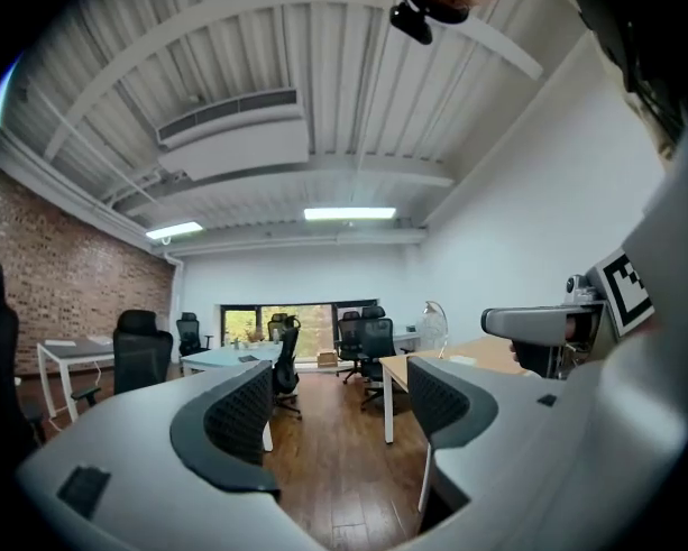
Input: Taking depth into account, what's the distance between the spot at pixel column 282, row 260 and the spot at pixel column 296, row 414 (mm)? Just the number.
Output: 2895
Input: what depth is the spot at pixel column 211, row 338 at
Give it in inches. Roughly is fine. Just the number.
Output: 120
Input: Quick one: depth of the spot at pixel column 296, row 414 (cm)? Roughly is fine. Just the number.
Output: 157
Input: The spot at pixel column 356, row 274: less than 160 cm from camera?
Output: No.
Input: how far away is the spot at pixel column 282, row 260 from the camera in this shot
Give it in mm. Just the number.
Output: 3594
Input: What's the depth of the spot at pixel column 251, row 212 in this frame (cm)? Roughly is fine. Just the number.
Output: 292
